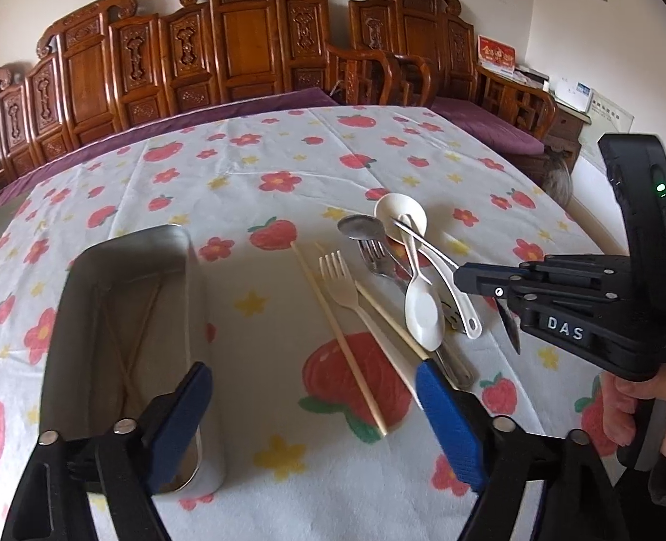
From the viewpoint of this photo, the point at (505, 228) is 0.342 m away.
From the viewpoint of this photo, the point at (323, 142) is 0.470 m away.
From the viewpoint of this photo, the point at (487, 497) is 0.043 m away.
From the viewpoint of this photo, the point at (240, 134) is 0.498 m away.
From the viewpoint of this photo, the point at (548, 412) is 0.181 m away.
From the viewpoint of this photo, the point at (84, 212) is 0.337 m away.
